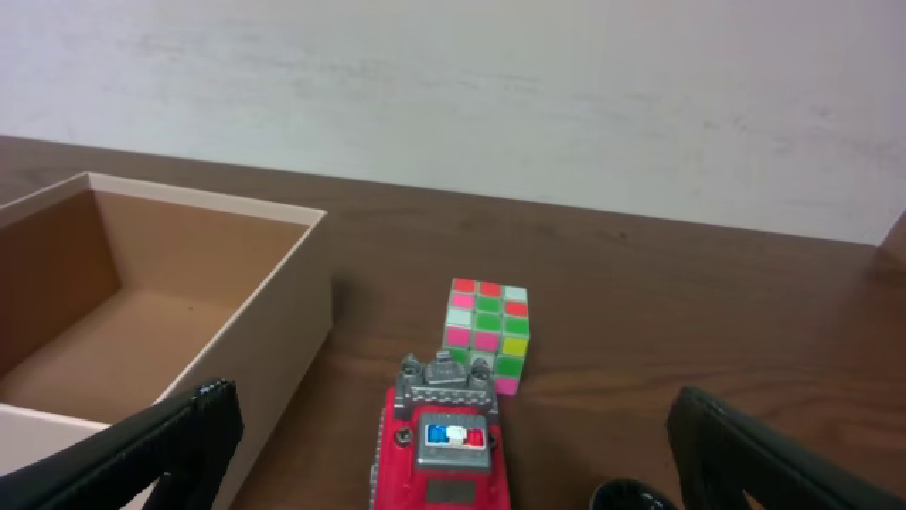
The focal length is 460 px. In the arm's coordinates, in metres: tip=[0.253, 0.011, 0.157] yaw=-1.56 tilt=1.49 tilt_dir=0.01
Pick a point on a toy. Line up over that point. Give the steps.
Toy: at (486, 326)
Where the gripper would land: below the image
Offset right in the image ≈ 0.029 m
Offset up in the image ≈ 0.171 m
Image right, in the arm's axes = (cos(yaw), sin(yaw)) = (cos(-1.56), sin(-1.56)) = (0.011, -1.000)
Image up, in the arm's axes = (-sin(yaw), cos(yaw)) = (1.000, 0.011)
Move = offset right × image right + offset up × image up = 0.029 × (0.011, -1.000) + 0.171 × (1.000, 0.011) = (0.171, -0.027) m
New position = tip + move = (0.253, 0.011) + (0.171, -0.027) = (0.424, -0.016) m
Length of the move = √(0.171² + (-0.027)²) = 0.173 m
Lined up before the move (within 0.02 m)? 0.173 ≥ 0.02, so no
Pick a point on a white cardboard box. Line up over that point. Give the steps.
White cardboard box: at (164, 278)
Where the gripper would land: below the image
Offset right in the image ≈ -0.216 m
Offset up in the image ≈ 0.234 m
Image right, in the arm's axes = (cos(yaw), sin(yaw)) = (cos(-1.56), sin(-1.56)) = (0.011, -1.000)
Image up, in the arm's axes = (-sin(yaw), cos(yaw)) = (1.000, 0.011)
Move = offset right × image right + offset up × image up = -0.216 × (0.011, -1.000) + 0.234 × (1.000, 0.011) = (0.232, 0.219) m
New position = tip + move = (0.253, 0.011) + (0.232, 0.219) = (0.485, 0.230) m
Length of the move = √(0.232² + 0.219²) = 0.319 m
Lined up before the move (within 0.02 m)? 0.319 ≥ 0.02, so no
